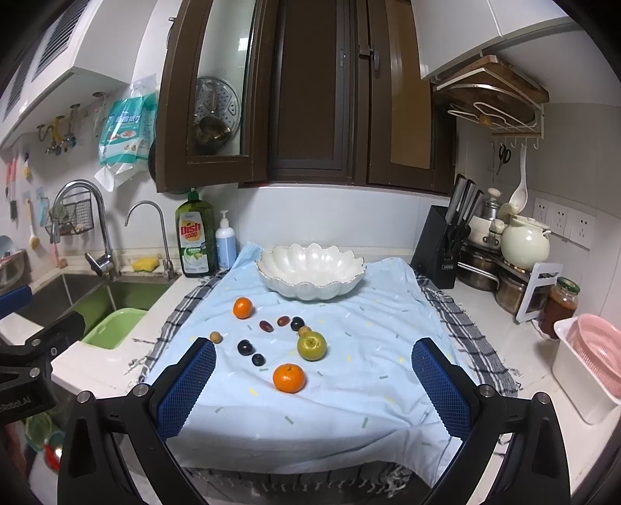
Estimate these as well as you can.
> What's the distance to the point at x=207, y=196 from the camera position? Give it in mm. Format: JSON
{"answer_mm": 679}
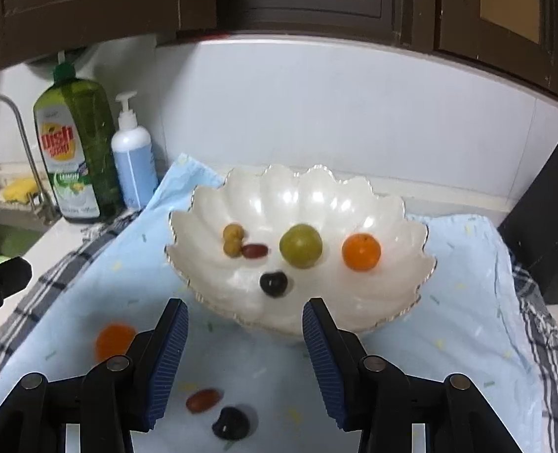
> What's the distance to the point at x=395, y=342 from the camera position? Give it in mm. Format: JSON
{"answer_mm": 275}
